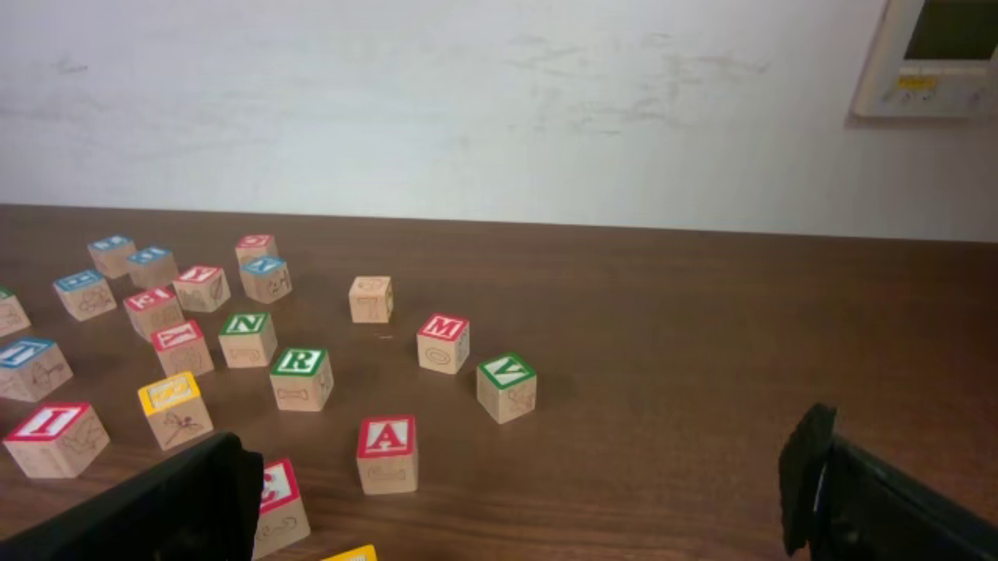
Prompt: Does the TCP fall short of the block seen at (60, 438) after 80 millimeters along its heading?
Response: yes

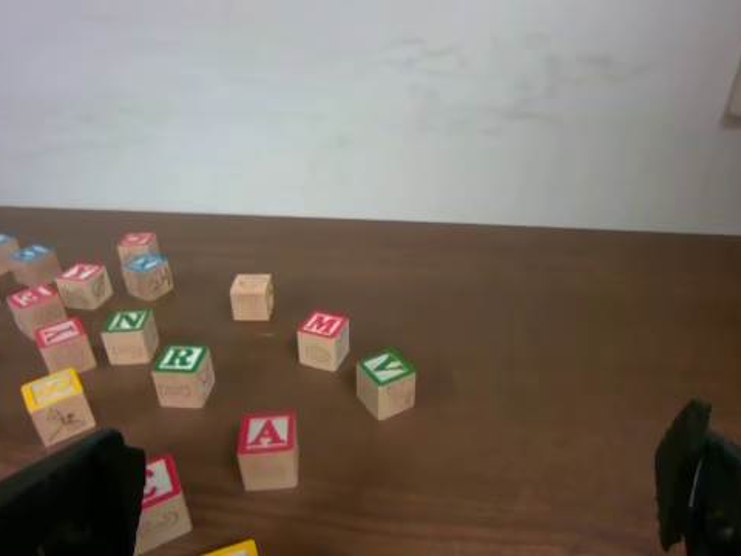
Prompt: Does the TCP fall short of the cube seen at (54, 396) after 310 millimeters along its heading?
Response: no

